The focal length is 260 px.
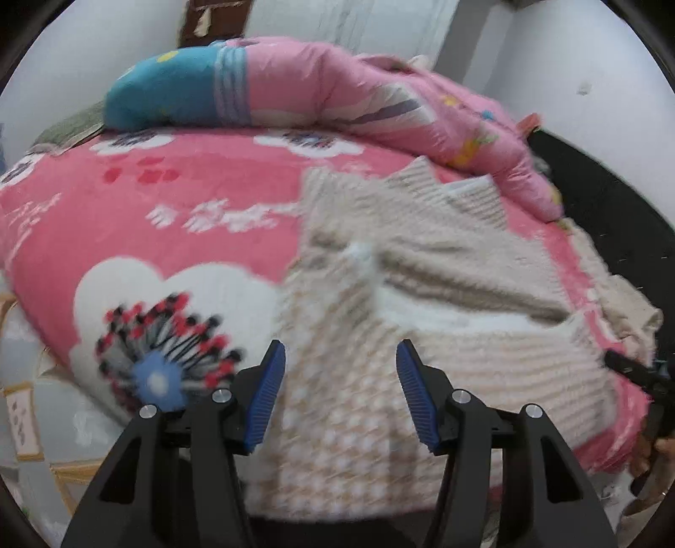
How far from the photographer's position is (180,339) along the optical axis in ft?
0.51

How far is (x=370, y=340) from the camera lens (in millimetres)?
176

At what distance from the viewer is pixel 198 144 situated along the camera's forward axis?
42.1 centimetres

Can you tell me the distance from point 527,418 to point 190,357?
187mm

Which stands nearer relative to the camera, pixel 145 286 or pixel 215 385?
pixel 215 385

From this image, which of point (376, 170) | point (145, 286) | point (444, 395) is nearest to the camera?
point (444, 395)

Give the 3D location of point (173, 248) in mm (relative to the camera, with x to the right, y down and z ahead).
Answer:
(-156, -34, 210)

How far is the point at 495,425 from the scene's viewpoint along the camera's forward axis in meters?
0.06

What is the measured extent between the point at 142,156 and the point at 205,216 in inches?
11.05

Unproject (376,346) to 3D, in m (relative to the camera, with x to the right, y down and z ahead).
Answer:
(0.027, 0.043, 0.174)

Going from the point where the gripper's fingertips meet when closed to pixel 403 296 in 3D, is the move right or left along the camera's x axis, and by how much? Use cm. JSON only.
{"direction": "right", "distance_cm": 5.5}

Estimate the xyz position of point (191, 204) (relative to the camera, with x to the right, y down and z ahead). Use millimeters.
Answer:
(-174, -94, 264)

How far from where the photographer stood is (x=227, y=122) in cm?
51.7

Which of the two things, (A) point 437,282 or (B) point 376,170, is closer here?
(A) point 437,282

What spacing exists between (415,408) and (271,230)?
229mm

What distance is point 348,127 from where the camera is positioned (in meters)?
0.65

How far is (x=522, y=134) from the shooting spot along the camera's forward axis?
0.67 meters

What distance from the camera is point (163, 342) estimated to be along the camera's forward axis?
5.95 inches

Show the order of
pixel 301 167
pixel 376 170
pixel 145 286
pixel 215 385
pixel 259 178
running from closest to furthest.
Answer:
pixel 215 385 → pixel 145 286 → pixel 259 178 → pixel 301 167 → pixel 376 170

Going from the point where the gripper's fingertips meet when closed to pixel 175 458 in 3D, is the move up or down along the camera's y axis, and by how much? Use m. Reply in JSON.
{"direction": "down", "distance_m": 0.023}

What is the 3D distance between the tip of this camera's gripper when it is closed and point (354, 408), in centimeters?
4.0

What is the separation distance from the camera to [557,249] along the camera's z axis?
1.839 feet

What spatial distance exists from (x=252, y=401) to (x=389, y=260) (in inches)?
6.75

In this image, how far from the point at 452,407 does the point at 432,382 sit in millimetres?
16

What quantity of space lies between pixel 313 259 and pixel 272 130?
0.55 metres

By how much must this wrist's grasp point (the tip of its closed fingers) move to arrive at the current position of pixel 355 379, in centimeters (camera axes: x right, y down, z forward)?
(1.1, 2.4, 2.2)

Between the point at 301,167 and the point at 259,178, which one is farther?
the point at 301,167
